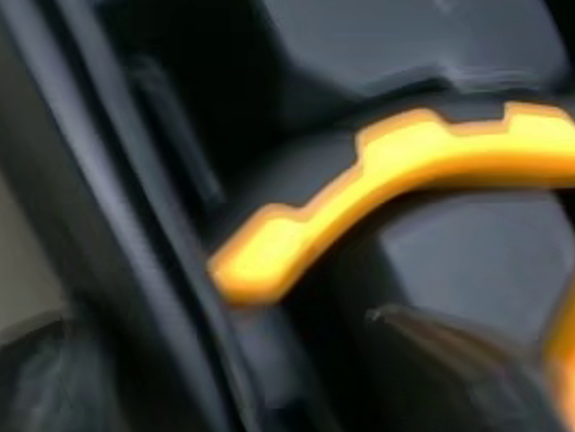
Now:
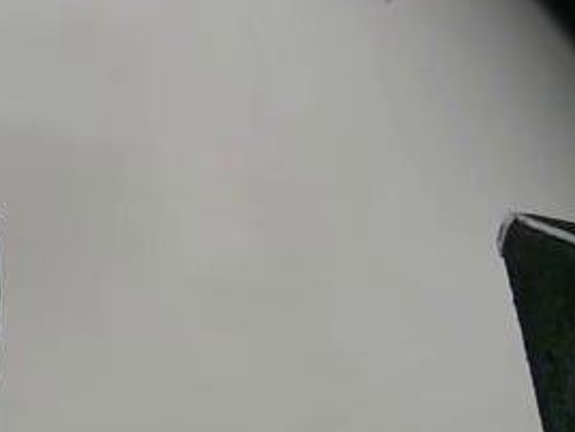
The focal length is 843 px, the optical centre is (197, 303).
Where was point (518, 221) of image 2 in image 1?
on the gripper
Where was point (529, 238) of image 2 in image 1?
on the gripper
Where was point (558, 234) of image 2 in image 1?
on the gripper
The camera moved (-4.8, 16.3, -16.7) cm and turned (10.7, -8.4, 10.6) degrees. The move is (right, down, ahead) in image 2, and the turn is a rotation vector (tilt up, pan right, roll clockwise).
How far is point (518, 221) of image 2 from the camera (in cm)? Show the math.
Match in image 1: it moves with the camera, so can't triangulate
Depth by eye: about 9.6 cm
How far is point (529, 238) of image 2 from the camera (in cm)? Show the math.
Match in image 1: it moves with the camera, so can't triangulate
Depth by eye: about 9.3 cm
